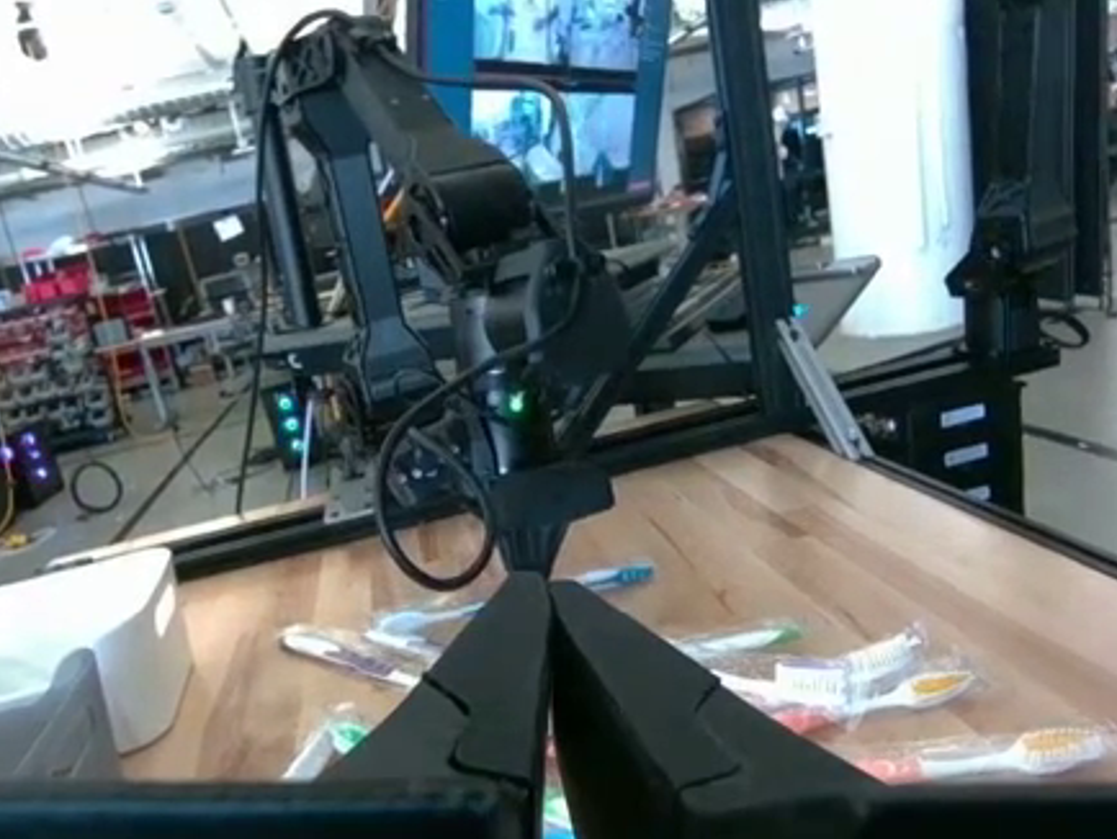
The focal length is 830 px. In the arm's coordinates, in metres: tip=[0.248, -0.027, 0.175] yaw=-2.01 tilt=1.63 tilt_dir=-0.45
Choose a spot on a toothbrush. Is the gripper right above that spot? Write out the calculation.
Toothbrush: pixel (1043, 752)
Going straight down, the gripper lands: below the image
Error right in the image ≈ 0.175 m
Error up in the image ≈ 0.174 m
Image right, in the arm's axes = (cos(yaw), sin(yaw)) = (cos(-2.01), sin(-2.01)) = (-0.425, -0.905)
Image up, in the arm's axes = (-sin(yaw), cos(yaw)) = (0.905, -0.425)
Move = error right * image right + error up * image up = 0.175 * (-0.425, -0.905) + 0.174 * (0.905, -0.425) = (0.083, -0.232) m
Goal = tip + move = (0.248, -0.027) + (0.083, -0.232) = (0.331, -0.259) m
Distance to move = sqrt(0.083^2 + (-0.232)^2) = 0.246 m
Lined up (within 0.02 m)? 0.246 >= 0.02, so no
